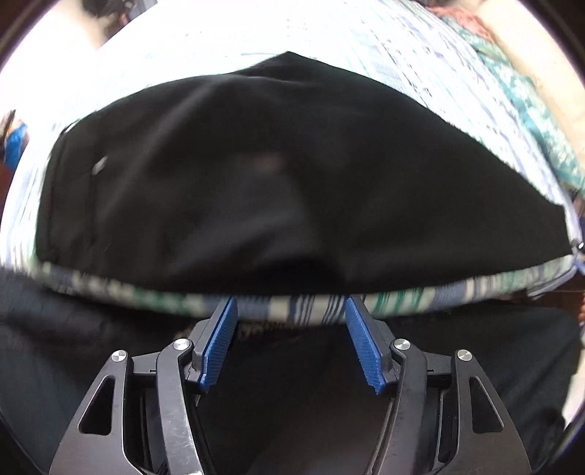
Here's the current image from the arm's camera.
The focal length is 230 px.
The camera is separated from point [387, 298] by 13 cm.
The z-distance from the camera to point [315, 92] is 15 cm.
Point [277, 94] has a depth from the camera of 14 cm.
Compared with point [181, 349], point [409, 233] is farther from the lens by 6 cm.
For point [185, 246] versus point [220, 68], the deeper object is point [220, 68].
